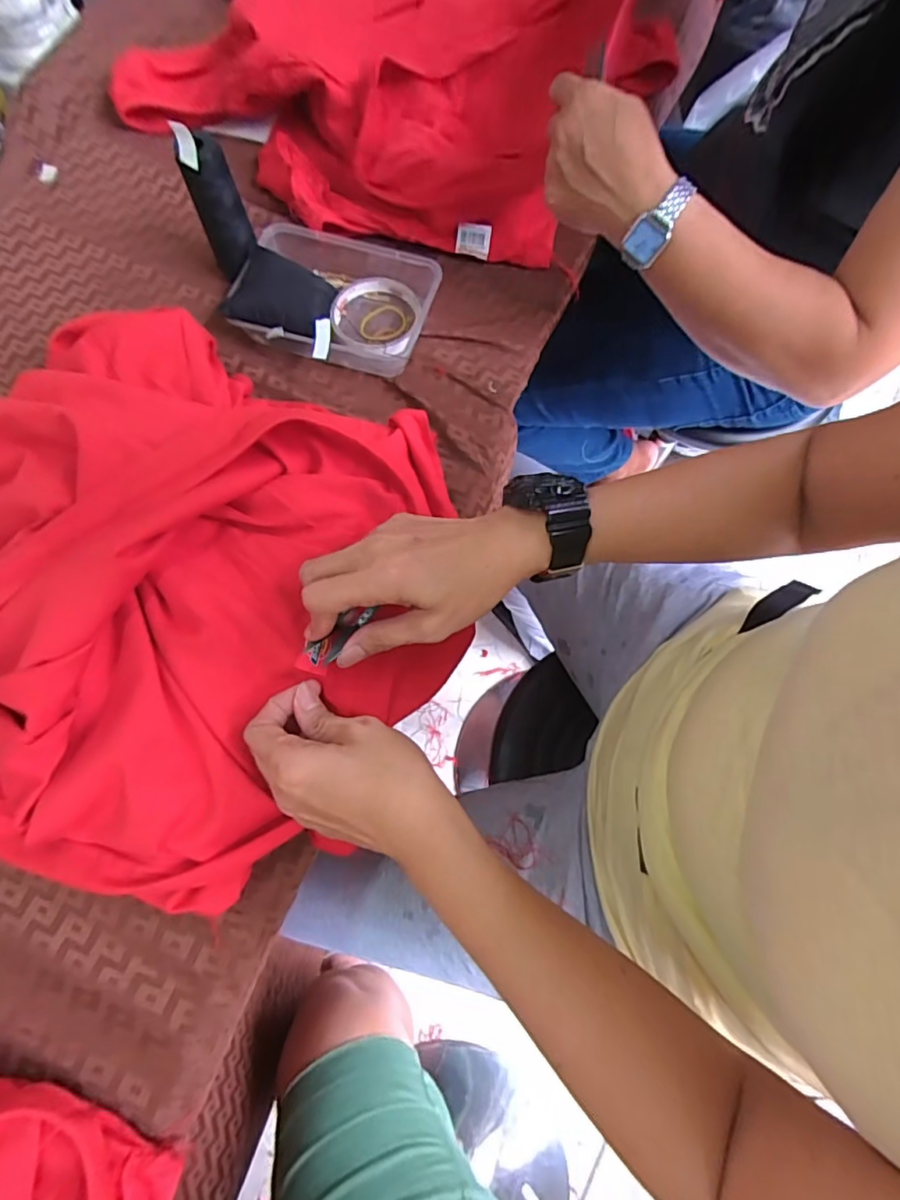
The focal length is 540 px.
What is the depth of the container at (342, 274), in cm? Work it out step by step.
Edge pixels: (258, 240), (439, 289)
Real size ≈ 17.3 cm
Size in the image = √((439 − 258)² + (289 − 240)²) = 188 px
Distance from the camera = focal length × real size ÷ size in the image = 540 × 17.3 ÷ 188 = 49.7 cm
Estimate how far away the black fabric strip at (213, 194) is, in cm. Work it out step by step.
Edge pixels: (173, 122), (235, 281)
Real size ≈ 14.8 cm
Size in the image = √((235 − 173)² + (281 − 122)²) = 171 px
Distance from the camera = focal length × real size ÷ size in the image = 540 × 14.8 ÷ 171 = 46.7 cm
